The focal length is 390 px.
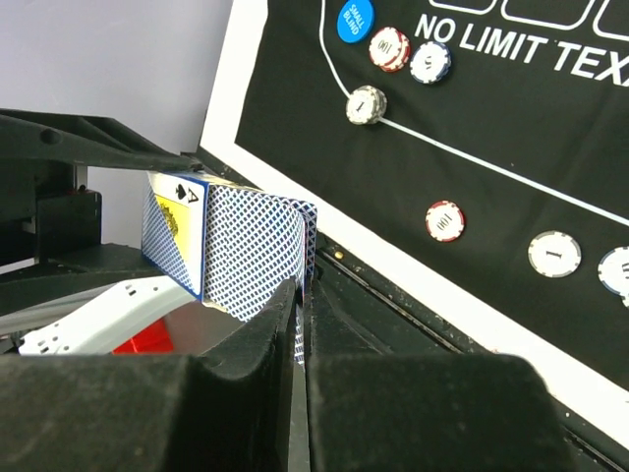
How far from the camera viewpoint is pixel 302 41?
0.513 meters

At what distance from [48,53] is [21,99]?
7.3 centimetres

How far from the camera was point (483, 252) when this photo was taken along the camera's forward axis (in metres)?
0.383

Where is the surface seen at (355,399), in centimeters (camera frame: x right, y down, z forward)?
(0.3, 1.4, 3.2)

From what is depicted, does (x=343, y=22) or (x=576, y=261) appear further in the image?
(x=343, y=22)

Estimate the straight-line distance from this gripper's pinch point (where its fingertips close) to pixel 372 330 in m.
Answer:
0.352

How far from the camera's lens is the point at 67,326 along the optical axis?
42.2 cm

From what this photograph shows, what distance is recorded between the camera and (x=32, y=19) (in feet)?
1.587

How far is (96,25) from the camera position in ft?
1.746

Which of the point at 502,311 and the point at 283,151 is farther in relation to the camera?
the point at 283,151

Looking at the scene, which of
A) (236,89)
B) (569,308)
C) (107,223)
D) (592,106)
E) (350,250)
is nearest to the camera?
(592,106)

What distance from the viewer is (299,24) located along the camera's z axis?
0.513 m

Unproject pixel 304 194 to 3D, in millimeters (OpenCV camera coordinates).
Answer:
(-18, -61, 535)

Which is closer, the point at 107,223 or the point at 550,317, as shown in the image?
the point at 550,317

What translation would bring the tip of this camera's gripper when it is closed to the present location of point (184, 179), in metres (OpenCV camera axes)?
(-0.066, -0.051, 0.060)

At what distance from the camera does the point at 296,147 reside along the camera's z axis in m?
0.537

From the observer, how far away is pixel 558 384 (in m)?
0.349

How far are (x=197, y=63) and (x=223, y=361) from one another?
0.695 meters

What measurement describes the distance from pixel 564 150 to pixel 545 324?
0.514 feet

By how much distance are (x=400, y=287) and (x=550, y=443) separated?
43.6 centimetres

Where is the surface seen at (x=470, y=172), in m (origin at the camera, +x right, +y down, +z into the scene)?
(0.153, -0.066, 0.384)

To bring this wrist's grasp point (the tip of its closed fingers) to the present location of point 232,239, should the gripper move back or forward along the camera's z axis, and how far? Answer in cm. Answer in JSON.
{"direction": "forward", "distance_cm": 3.8}

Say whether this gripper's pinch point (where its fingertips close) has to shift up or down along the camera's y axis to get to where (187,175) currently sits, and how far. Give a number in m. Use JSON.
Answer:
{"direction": "up", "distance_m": 0.054}

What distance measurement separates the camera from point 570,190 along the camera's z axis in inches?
13.00

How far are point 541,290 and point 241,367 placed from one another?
0.357 m

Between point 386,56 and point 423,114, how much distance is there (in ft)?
0.255

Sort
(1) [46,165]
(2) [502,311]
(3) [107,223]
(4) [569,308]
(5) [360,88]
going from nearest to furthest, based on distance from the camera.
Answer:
(1) [46,165], (4) [569,308], (2) [502,311], (5) [360,88], (3) [107,223]
